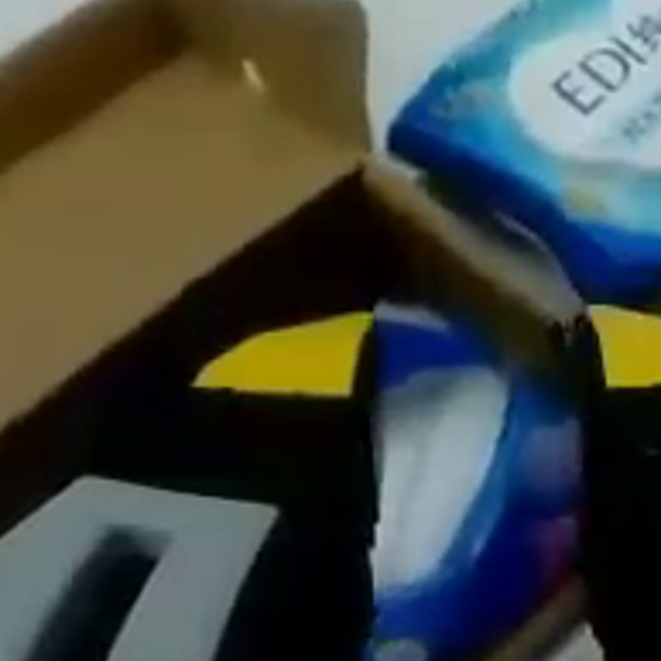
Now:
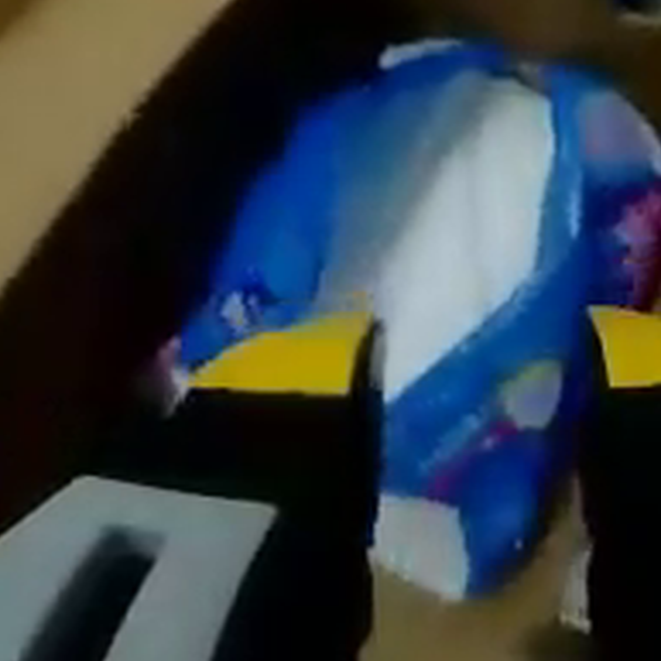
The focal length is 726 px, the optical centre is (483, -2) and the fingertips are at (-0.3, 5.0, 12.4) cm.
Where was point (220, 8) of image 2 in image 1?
[229, 255]
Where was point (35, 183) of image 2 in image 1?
[52, 329]
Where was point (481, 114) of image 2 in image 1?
[442, 405]
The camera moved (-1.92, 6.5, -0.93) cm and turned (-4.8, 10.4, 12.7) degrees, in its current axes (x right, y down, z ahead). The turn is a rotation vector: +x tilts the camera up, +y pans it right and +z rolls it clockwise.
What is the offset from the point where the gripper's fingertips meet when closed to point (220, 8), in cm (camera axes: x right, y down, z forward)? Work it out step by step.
In image 1: (229, 255)
Lens distortion: too large to triangulate
Depth by eye ≈ 15.2 cm
Right of the camera ≈ -5.8 cm
Down from the camera ≈ 0.2 cm
Offset = (right, down, depth) − fingertips = (-5.8, 0.2, 15.2) − (-0.3, 5.0, 12.4) = (-5.5, -4.8, 2.8) cm
Between the fingers? no
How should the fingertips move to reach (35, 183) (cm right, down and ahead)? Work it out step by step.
In image 1: (52, 329)
Lens distortion: too large to triangulate
Depth by eye ≈ 13.3 cm
Right of the camera ≈ -9.8 cm
Down from the camera ≈ 4.0 cm
Offset = (right, down, depth) − fingertips = (-9.8, 4.0, 13.3) − (-0.3, 5.0, 12.4) = (-9.5, -1.0, 0.9) cm
Between the fingers? no
